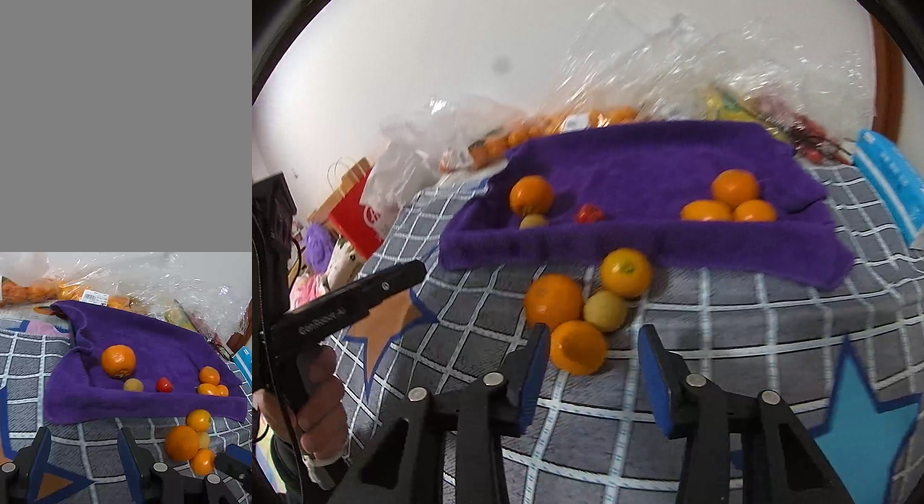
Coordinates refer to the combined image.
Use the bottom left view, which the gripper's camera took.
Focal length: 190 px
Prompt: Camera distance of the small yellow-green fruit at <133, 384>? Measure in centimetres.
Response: 21.8 cm.

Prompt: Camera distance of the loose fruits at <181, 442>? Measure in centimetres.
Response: 18.4 cm.

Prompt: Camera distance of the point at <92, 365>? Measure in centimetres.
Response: 24.3 cm.

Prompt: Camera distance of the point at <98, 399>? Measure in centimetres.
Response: 17.1 cm.

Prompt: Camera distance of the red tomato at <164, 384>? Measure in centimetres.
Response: 24.5 cm.

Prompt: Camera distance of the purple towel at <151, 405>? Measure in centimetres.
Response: 20.5 cm.

